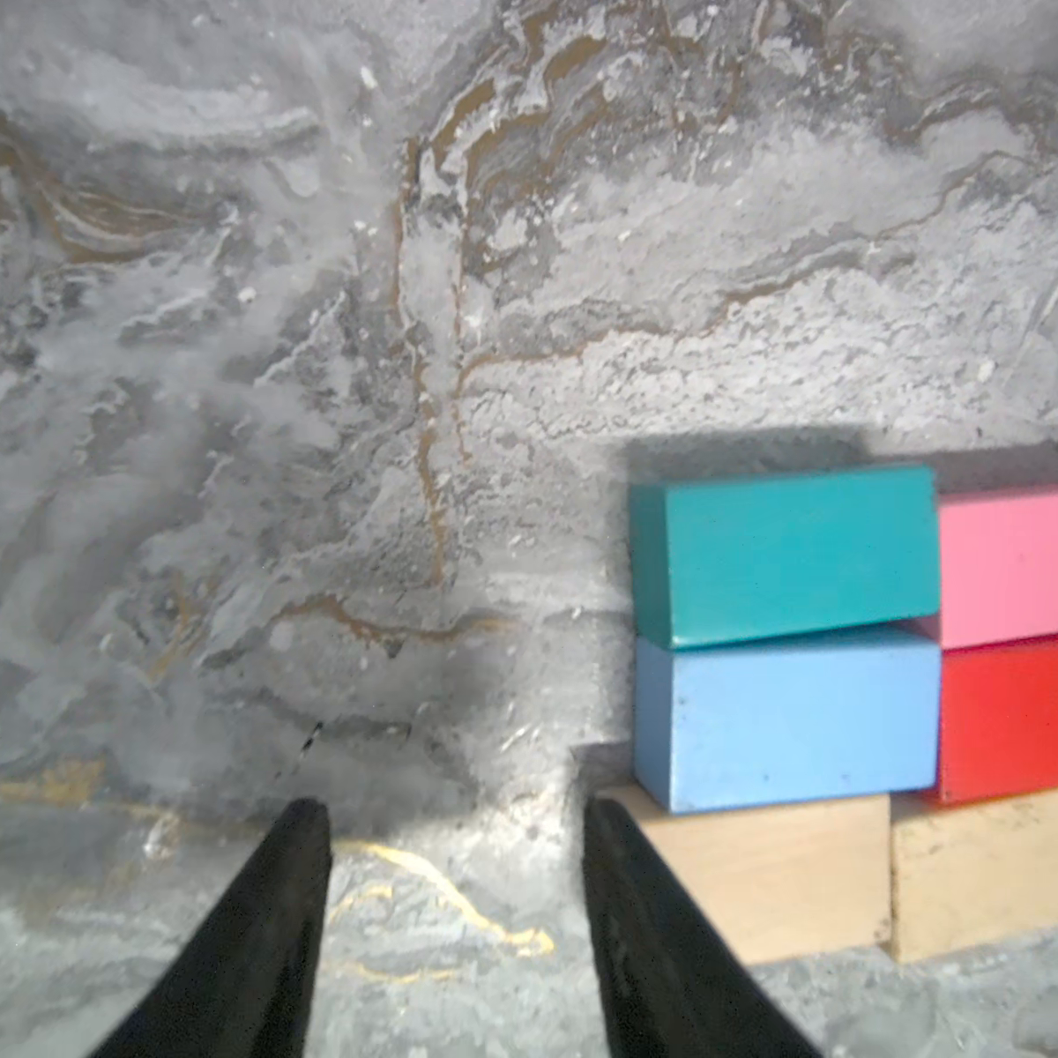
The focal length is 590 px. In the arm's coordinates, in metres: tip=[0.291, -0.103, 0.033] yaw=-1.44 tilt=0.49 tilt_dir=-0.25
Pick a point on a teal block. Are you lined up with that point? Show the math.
Teal block: pixel (782, 549)
Spot straight below the gripper: (435, 767)
Offset right in the image ≈ 0.066 m
Offset up in the image ≈ 0.041 m
Image right, in the arm's axes = (cos(yaw), sin(yaw)) = (cos(-1.44), sin(-1.44)) = (0.130, -0.991)
Image up, in the arm's axes = (-sin(yaw), cos(yaw)) = (0.991, 0.130)
Move = offset right · image right + offset up · image up = 0.066 · (0.130, -0.991) + 0.041 · (0.991, 0.130) = (0.049, -0.060) m
Target = tip + move = (0.291, -0.103) + (0.049, -0.060) = (0.340, -0.163) m
Distance to move = √(0.049² + (-0.060)²) = 0.077 m
Lined up (within 0.02 m)? 0.077 ≥ 0.02, so no
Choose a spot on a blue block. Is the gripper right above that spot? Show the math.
Blue block: pixel (782, 719)
Spot straight below the gripper: (435, 767)
Offset right in the image ≈ 0.066 m
Offset up in the image ≈ 0.009 m
Image right, in the arm's axes = (cos(yaw), sin(yaw)) = (cos(-1.44), sin(-1.44)) = (0.130, -0.991)
Image up, in the arm's axes = (-sin(yaw), cos(yaw)) = (0.991, 0.130)
Move = offset right · image right + offset up · image up = 0.066 · (0.130, -0.991) + 0.009 · (0.991, 0.130) = (0.017, -0.064) m
Target = tip + move = (0.291, -0.103) + (0.017, -0.064) = (0.308, -0.167) m
Distance to move = √(0.017² + (-0.064)²) = 0.066 m
Lined up (within 0.02 m)? 0.066 ≥ 0.02, so no
